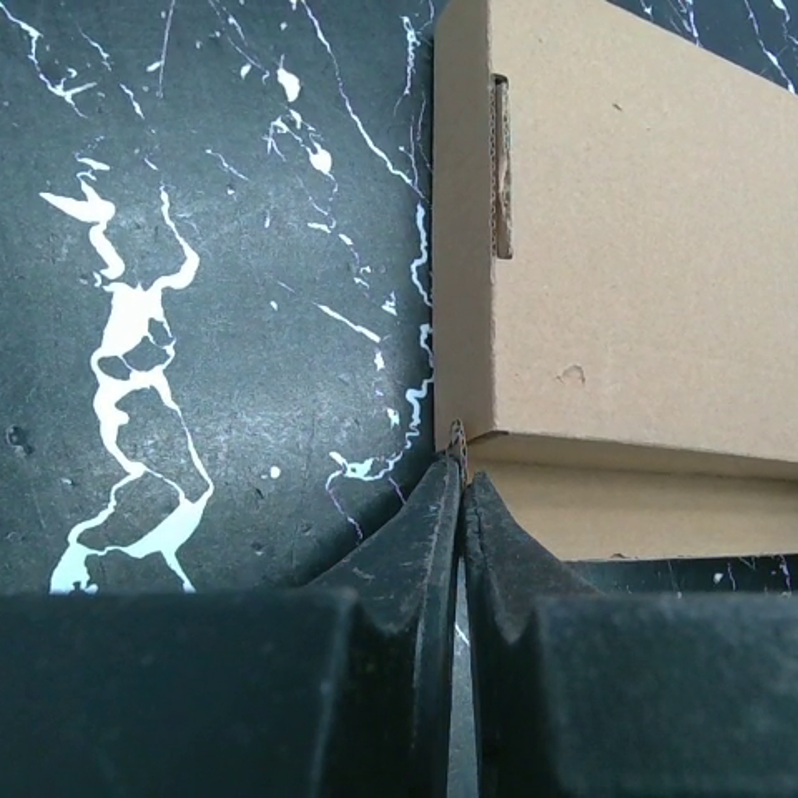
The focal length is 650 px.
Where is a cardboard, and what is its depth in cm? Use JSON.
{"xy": [697, 339], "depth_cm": 17.1}
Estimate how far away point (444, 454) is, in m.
0.160
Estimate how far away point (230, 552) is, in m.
0.137
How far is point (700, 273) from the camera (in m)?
0.177
